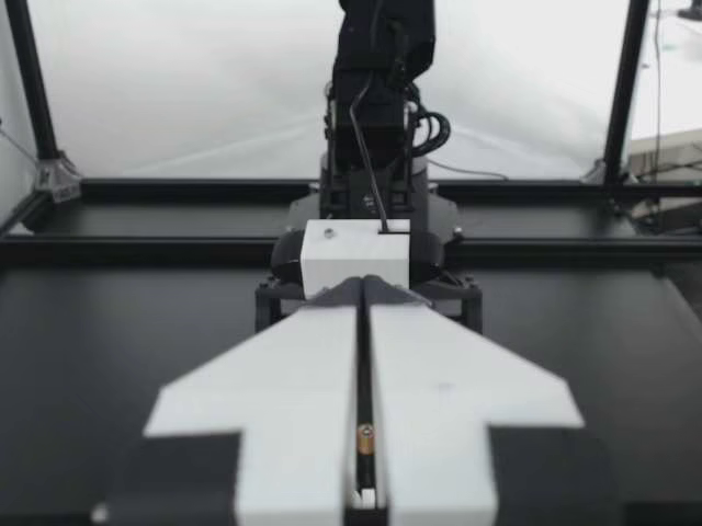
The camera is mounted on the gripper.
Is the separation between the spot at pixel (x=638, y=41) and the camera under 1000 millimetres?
Yep
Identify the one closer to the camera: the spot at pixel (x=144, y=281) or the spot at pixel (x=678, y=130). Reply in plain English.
For the spot at pixel (x=144, y=281) versus the spot at pixel (x=678, y=130), closer to the camera is the spot at pixel (x=144, y=281).
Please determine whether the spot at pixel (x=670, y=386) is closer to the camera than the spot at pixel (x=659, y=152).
Yep
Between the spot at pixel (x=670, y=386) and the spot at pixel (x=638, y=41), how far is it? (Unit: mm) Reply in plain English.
Between the spot at pixel (x=638, y=41) and the spot at pixel (x=670, y=386), the distance is 456 millimetres.
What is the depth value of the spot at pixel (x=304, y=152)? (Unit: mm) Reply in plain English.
The spot at pixel (x=304, y=152) lies at roughly 933 millimetres from the camera.
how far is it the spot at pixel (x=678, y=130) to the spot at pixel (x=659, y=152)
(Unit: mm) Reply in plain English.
The 3D distance between the spot at pixel (x=678, y=130) and the spot at pixel (x=659, y=152) comes to 57 millimetres.
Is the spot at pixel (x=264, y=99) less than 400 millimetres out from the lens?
Nope
